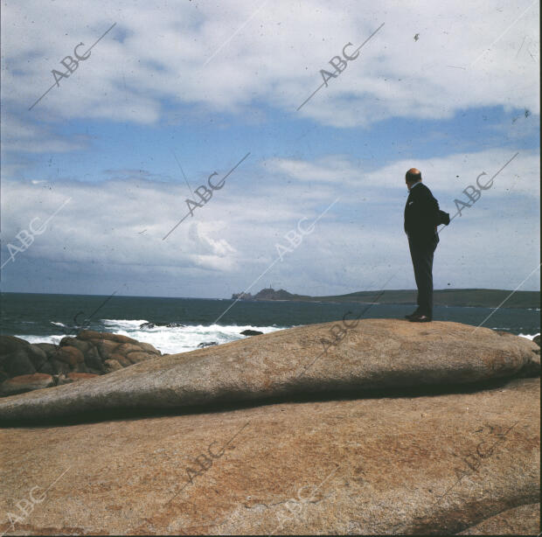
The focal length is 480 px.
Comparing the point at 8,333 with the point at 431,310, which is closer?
the point at 431,310

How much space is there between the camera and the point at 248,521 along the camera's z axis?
484 cm

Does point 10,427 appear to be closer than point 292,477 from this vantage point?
No

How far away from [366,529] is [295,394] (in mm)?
3144

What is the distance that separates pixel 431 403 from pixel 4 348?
64.4ft

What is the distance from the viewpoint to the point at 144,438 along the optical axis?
22.2 ft

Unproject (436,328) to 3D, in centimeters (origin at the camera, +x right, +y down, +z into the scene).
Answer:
(295, 107, 861)

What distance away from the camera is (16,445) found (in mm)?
7328

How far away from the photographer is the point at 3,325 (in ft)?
165

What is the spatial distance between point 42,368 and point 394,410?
716 inches

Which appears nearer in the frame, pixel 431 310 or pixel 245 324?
pixel 431 310

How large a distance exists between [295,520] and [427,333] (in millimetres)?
4478

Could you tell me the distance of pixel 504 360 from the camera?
8.03 meters

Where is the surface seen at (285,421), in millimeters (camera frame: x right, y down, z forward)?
(198, 2105, 6629)

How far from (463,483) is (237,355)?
4.03 meters

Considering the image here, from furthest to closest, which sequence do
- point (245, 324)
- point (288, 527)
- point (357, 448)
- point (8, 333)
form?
point (245, 324) → point (8, 333) → point (357, 448) → point (288, 527)

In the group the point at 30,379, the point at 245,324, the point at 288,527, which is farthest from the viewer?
the point at 245,324

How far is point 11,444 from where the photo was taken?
24.3 ft

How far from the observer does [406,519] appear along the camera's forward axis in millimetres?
4859

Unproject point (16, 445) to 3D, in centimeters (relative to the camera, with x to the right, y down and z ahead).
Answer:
(-386, 268, 733)

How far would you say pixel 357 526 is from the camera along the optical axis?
4.80 m

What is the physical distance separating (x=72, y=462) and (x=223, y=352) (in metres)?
2.90

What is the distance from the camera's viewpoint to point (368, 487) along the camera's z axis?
5129 millimetres
